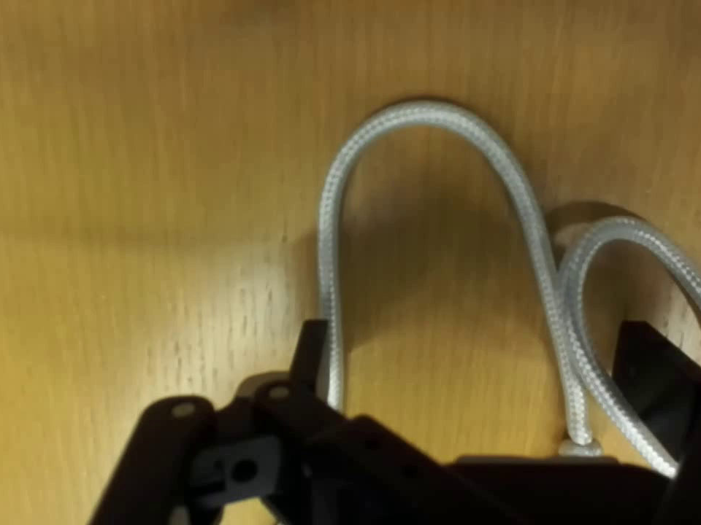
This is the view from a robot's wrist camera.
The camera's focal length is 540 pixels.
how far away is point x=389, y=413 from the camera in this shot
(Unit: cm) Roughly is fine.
about 18 cm
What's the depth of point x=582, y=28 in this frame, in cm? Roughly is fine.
about 14 cm
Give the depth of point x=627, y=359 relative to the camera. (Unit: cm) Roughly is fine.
about 15 cm
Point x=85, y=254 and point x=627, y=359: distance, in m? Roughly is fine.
about 0.17 m
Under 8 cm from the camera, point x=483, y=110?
nope
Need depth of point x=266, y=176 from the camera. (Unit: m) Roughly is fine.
about 0.16 m
